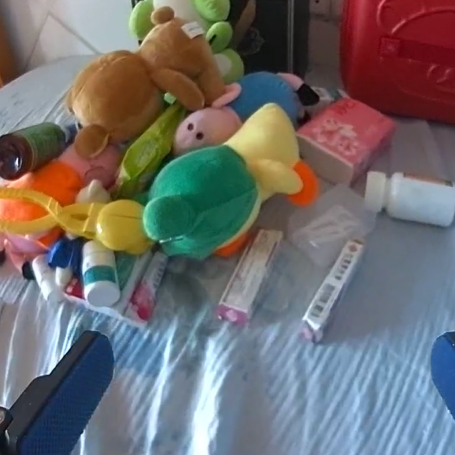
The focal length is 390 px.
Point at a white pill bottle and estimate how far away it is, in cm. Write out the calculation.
Pixel: (421, 198)
Edge pixels: (406, 220), (414, 175)
Apparent size = sqrt((414 - 406)^2 + (220 - 175)^2) = 46 px
True size ≈ 4.9 cm
Depth = focal length * true size / apparent size = 390 * 4.9 / 46 = 41.5 cm
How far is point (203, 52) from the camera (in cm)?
38.9
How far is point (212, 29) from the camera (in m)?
0.448
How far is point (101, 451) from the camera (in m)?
0.254
